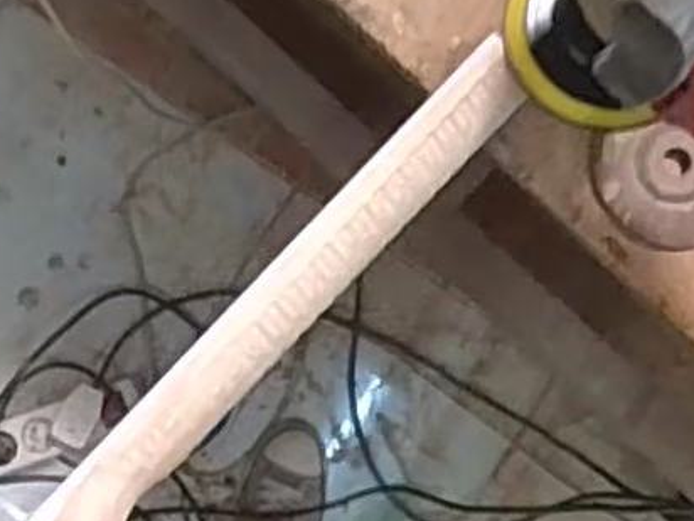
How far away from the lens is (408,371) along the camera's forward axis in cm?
130.3

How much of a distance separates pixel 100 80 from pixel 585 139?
78.2 cm

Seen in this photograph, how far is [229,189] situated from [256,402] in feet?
0.804

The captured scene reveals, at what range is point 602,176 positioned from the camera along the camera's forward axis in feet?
2.010

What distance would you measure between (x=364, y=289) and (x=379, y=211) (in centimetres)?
78.6

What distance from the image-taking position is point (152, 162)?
1267 mm

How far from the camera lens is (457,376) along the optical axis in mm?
1311

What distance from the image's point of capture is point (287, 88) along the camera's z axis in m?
1.119

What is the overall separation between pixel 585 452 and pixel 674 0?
3.289 ft

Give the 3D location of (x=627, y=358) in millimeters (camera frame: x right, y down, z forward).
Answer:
(280, 97, 1150)

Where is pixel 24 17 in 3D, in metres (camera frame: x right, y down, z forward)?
(-0.366, -0.275, 1.236)

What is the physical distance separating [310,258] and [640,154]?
0.695 feet

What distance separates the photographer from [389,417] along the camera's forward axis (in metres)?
1.296

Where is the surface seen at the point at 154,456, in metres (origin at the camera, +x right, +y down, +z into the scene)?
(-0.082, 0.082, 0.472)

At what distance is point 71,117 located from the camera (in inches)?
49.22

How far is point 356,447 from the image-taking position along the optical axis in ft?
4.223

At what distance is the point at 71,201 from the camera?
4.089 feet

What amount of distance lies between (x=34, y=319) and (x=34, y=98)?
249 millimetres
